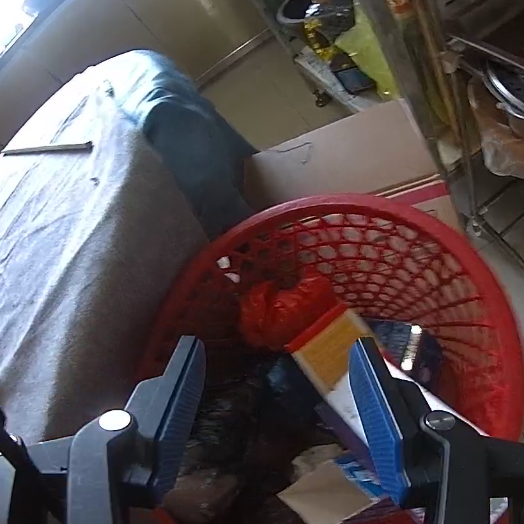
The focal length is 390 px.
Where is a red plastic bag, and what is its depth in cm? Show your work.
Pixel: (275, 317)
Edge pixels: (243, 338), (319, 273)
Size in the image = √((319 - 243)² + (338 - 273)²) = 100 px
Real size ≈ 7.3 cm
Depth = focal length × real size / size in the image = 390 × 7.3 / 100 = 28.5 cm
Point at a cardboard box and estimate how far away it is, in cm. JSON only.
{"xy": [374, 150], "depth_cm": 42.1}
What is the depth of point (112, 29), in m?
1.314
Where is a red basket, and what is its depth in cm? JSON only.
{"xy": [395, 263], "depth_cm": 25.5}
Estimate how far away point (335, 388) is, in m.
0.211
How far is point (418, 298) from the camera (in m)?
0.262
